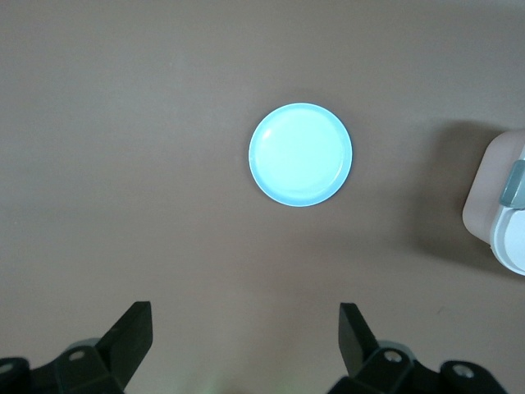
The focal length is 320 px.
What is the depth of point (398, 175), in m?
0.585
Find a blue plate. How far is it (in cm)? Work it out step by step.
Location: (299, 156)
Edges: (248, 155), (352, 155)
Apparent span = 352 - 248 = 104 px
Actual span ≈ 18.7 cm
Depth = focal length * actual span / apparent span = 320 * 18.7 / 104 = 57.5 cm
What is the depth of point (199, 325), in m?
0.664
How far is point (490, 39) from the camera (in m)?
0.537
